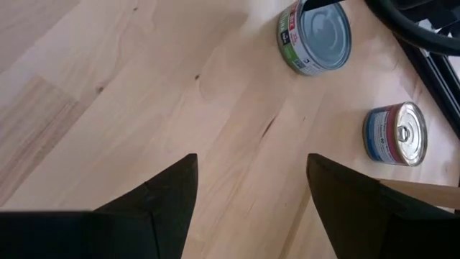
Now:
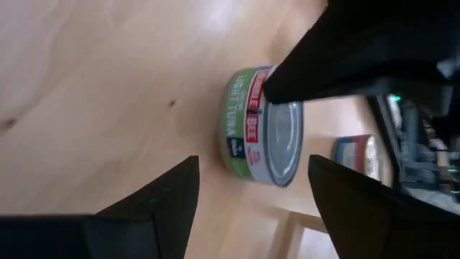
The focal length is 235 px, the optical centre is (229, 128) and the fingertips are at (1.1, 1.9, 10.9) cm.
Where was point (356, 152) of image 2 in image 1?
[387, 120]
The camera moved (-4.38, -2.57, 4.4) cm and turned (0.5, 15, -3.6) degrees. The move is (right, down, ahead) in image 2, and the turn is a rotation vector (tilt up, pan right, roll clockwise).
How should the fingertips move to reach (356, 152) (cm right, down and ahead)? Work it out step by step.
Same point in image 1: (387, 120)
Lens distortion: small
With the camera's turn undone = (387, 120) rotated by (-0.5, -15, 3.6) degrees = (310, 130)
Parallax in x = 310 − 356 = -46 px
Pixels from centre = 310 − 229 = 81 px
Depth = (focal length × move right − pixels from centre × move ahead) ÷ parallax = (235 × (-4.38) − 81 × 4.4) ÷ (-46) = (-1029.3 − 356.4) ÷ (-46) = -1385.7 ÷ (-46) = 30.1 cm
Right of the camera ≈ 16.5 cm
Down from the camera ≈ 3.1 cm
Offset = (right, down, depth) − fingertips = (16.5, 3.1, 30.1) − (1.1, 1.9, 10.9) = (15.4, 1.2, 19.2) cm
Would closing now pinch that exact spot? no
